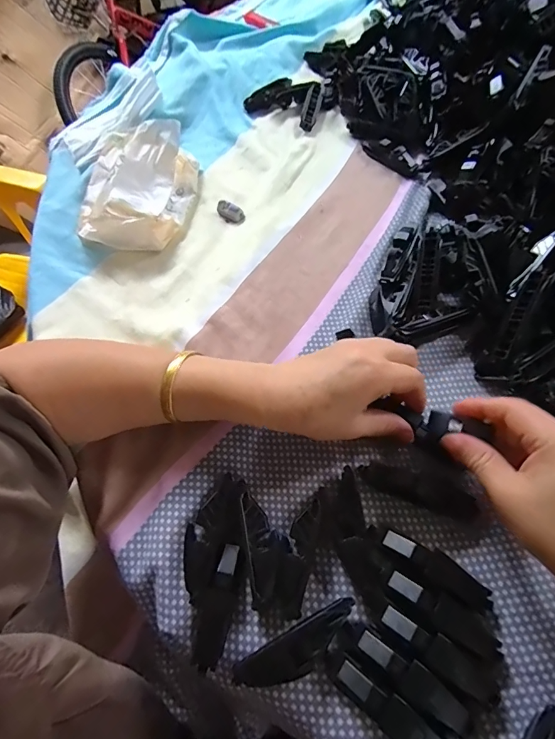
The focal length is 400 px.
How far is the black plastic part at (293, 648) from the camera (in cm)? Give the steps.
Opposite edges: (233, 682), (354, 603)
True span ≈ 8.7 cm
Span in the image = √((354 − 233)² + (682 − 603)²) = 145 px
Distance = focal length × true span / span in the image = 400 × 8.7 / 145 = 24.0 cm
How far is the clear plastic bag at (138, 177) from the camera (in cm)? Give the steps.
Opposite edges: (150, 119), (150, 251)
True span ≈ 14.0 cm
Span in the image = 251 − 119 = 132 px
Distance = focal length × true span / span in the image = 400 × 14.0 / 132 = 42.4 cm
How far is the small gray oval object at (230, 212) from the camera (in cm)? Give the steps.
Opposite edges: (217, 204), (244, 220)
True span ≈ 3.4 cm
Span in the image = √((244 − 217)² + (220 − 204)²) = 31 px
Distance = focal length × true span / span in the image = 400 × 3.4 / 31 = 43.9 cm
